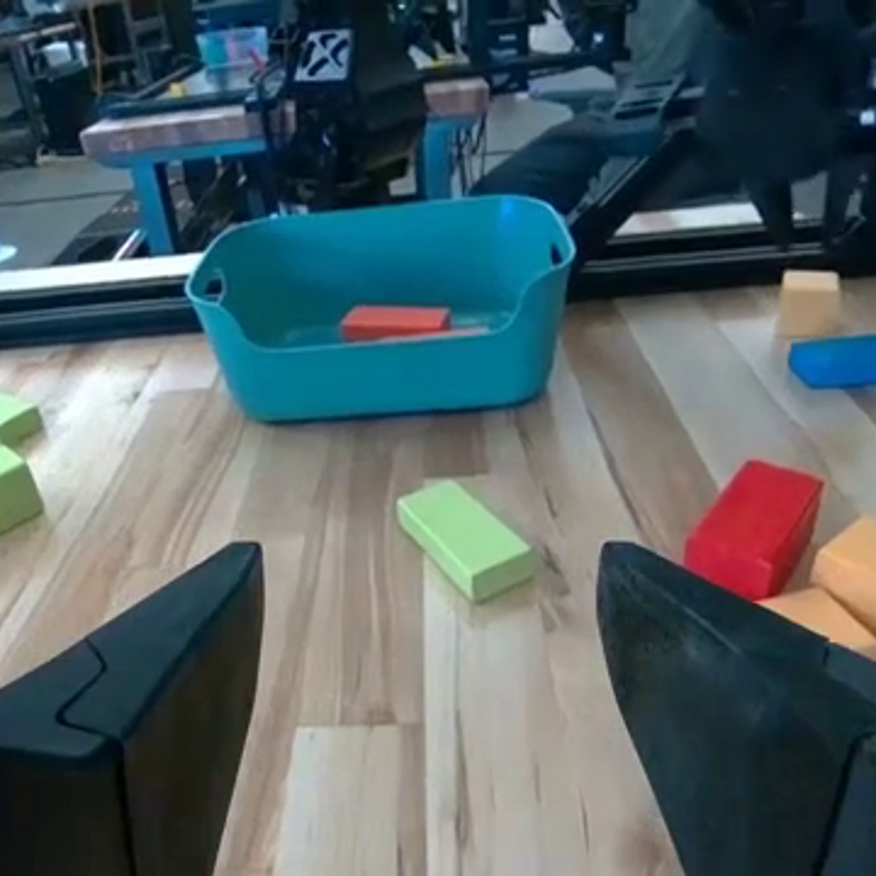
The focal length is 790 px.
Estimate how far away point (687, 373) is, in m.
0.443
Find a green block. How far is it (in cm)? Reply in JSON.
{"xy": [473, 546], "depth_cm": 31.5}
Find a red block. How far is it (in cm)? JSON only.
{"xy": [748, 538], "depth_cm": 27.6}
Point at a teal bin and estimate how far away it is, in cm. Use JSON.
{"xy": [473, 254], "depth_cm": 50.2}
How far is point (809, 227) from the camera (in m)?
0.563
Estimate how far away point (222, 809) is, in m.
0.087
